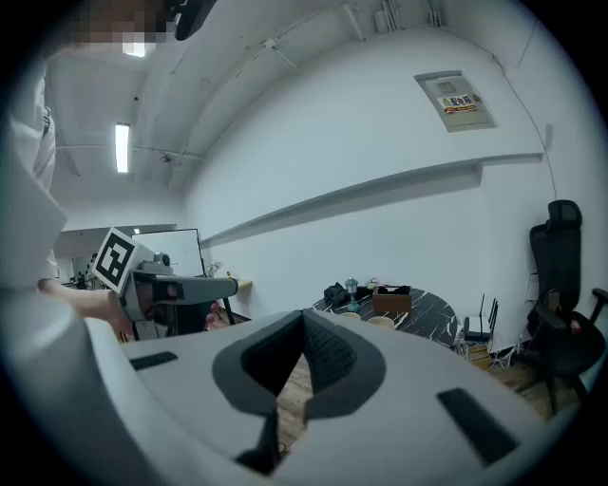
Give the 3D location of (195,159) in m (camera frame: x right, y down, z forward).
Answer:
(-2.116, -1.583, 2.181)

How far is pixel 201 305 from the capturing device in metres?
0.160

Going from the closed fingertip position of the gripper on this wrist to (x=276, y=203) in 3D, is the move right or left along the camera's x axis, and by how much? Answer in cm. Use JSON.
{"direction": "left", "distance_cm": 24.0}

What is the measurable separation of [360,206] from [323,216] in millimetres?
324

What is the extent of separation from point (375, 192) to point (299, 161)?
0.668m

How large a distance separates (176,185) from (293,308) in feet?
12.798

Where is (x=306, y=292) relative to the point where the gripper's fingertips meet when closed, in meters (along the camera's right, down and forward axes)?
(0.034, 0.463, 1.262)

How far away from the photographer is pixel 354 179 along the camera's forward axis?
35.75 inches

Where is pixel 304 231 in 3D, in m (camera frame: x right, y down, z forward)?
(0.008, -0.091, 1.333)

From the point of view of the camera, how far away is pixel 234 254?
2.019m

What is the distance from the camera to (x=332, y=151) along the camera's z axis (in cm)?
97.1

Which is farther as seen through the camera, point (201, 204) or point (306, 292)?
point (201, 204)

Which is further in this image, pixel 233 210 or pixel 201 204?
pixel 201 204

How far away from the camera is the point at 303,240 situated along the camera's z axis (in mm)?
1347

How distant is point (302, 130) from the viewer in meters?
1.085

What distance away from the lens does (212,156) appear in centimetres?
201.9

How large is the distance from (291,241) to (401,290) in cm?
103.9

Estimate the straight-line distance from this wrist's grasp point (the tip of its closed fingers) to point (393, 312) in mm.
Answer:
765

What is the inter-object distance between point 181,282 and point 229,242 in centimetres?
218.6

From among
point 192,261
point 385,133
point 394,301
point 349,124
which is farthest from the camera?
point 192,261

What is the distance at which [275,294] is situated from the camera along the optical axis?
161.0cm

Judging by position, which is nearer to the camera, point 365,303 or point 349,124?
point 365,303

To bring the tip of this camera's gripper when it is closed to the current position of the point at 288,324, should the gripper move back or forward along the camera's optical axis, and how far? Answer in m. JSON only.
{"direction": "back", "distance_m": 0.021}

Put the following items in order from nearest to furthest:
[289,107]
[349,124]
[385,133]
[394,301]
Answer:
1. [394,301]
2. [385,133]
3. [349,124]
4. [289,107]

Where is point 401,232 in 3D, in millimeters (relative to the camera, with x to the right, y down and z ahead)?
(696, -63, 905)

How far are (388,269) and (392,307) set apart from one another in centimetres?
39.8

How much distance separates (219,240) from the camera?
7.351ft
